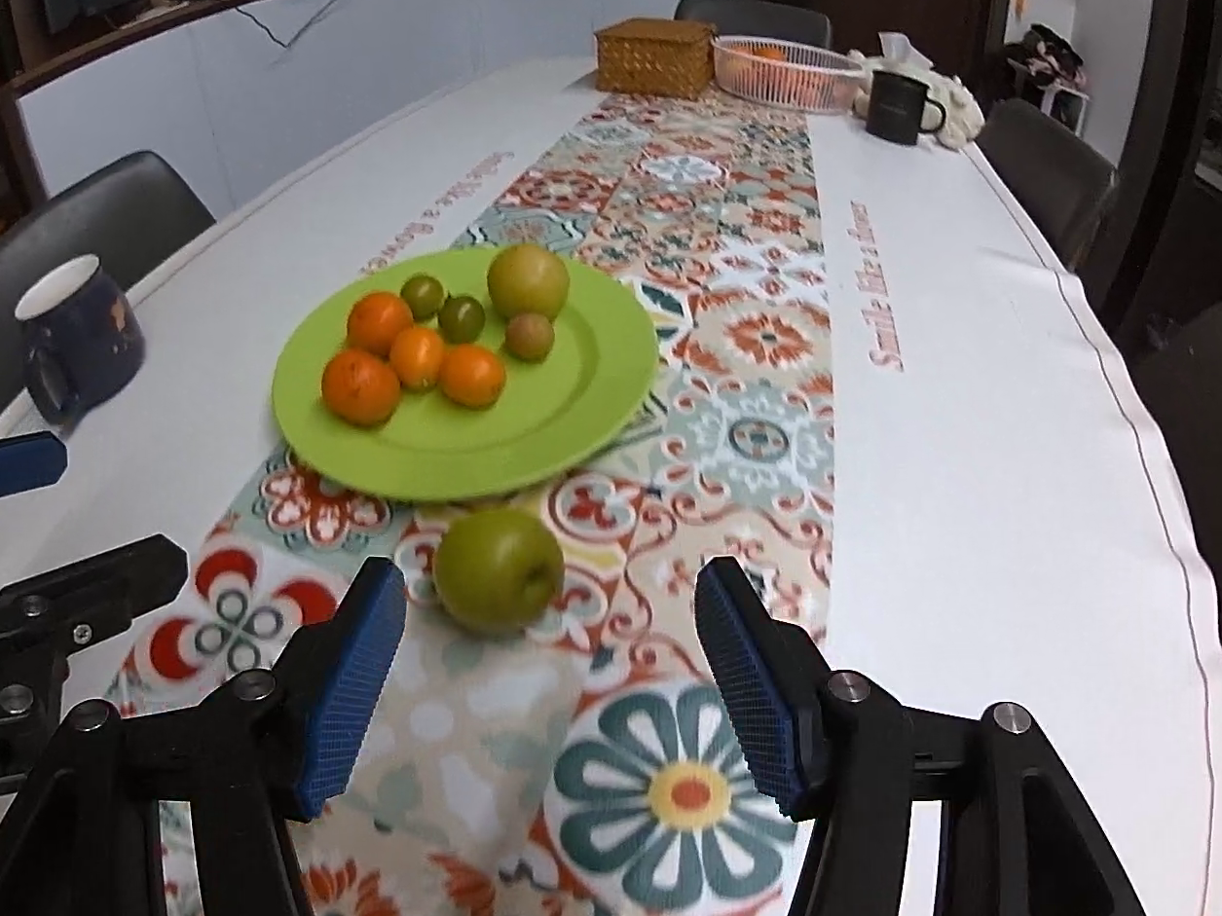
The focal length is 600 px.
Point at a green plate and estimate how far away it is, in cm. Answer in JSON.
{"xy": [560, 410], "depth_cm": 30.9}
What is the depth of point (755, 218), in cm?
48.4
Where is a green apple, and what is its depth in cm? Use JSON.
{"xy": [495, 564], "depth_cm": 20.4}
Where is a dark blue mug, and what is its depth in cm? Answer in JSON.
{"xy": [84, 340], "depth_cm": 31.2}
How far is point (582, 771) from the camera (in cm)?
18.5
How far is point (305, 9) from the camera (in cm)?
106.5
